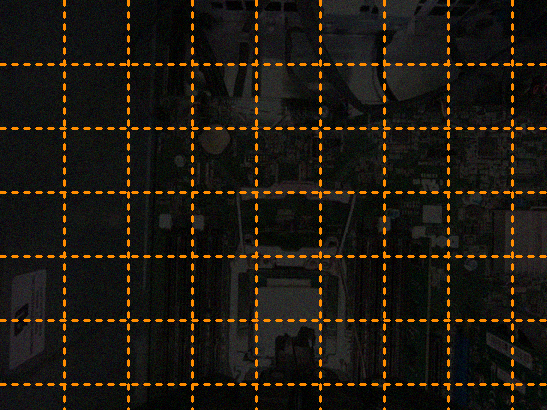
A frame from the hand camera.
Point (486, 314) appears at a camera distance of 20 centimeters.
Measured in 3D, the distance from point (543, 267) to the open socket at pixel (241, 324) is 20 centimeters.
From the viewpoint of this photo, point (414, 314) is 21 centimeters away.
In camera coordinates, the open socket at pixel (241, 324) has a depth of 22 centimeters.
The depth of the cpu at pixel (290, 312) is 22 centimeters.
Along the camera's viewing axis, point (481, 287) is 22 centimeters out.
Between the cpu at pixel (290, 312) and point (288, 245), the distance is 4 centimeters.
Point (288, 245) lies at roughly 23 centimeters from the camera.
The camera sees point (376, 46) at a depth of 24 centimeters.
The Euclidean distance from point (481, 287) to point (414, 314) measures 6 centimeters.
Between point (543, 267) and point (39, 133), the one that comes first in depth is point (39, 133).
